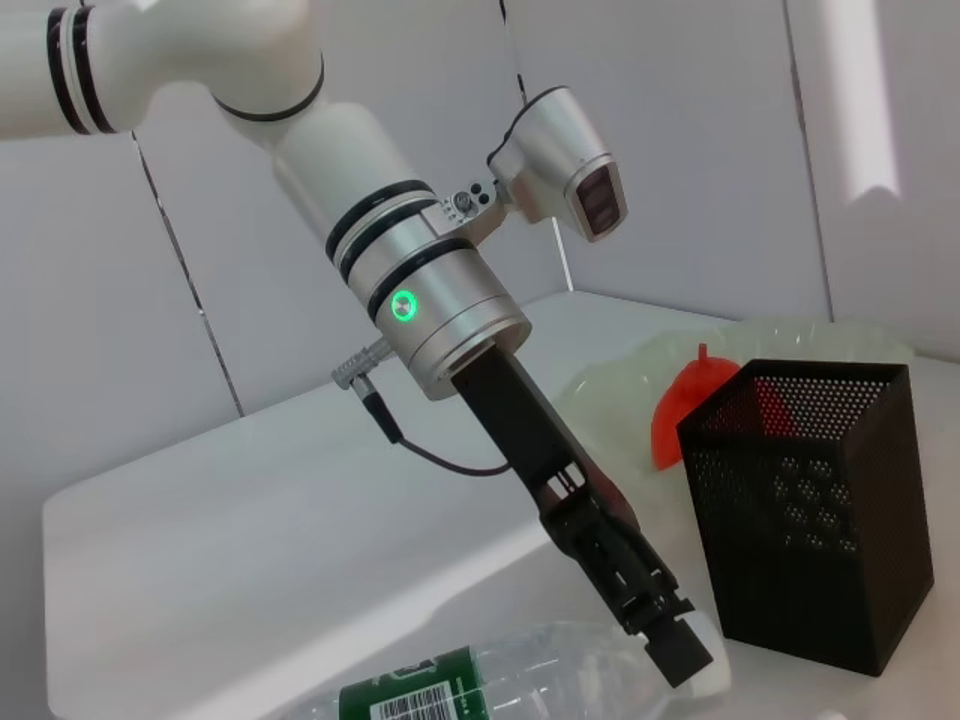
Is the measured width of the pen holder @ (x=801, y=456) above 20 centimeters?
nope

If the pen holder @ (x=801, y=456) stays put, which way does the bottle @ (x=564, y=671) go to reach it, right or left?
right

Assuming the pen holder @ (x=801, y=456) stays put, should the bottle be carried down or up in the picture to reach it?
up

